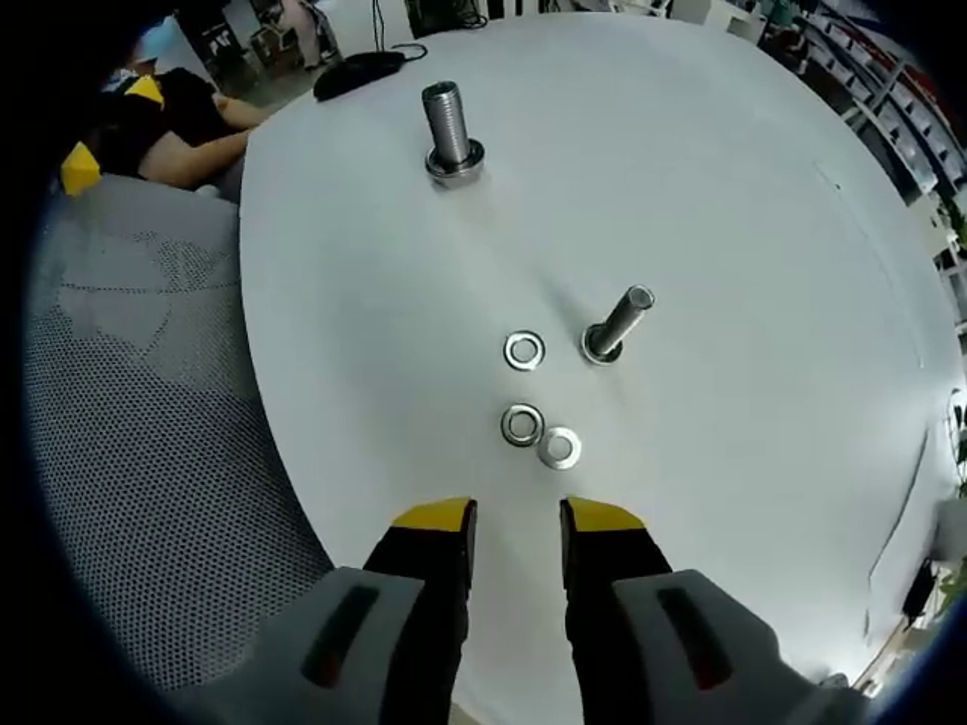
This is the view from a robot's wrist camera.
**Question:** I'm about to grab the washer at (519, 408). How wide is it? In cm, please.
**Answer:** 2 centimeters

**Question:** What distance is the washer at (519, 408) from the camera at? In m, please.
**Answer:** 0.14 meters

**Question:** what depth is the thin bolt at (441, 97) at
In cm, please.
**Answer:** 11 centimeters

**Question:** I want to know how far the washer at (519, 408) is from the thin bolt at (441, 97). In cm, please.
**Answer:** 16 centimeters

